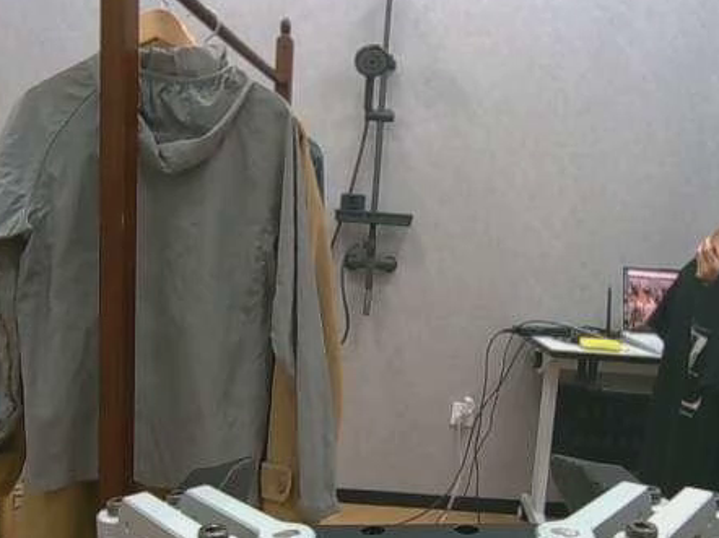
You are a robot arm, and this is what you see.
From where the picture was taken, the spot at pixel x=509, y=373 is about 2381 mm away.
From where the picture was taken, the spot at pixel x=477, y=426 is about 2398 mm away.
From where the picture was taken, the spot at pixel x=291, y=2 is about 2384 mm away.
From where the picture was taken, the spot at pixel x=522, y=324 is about 2188 mm away.
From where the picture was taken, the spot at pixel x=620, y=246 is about 2371 mm away.
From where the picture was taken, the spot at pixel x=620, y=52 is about 2347 mm away.
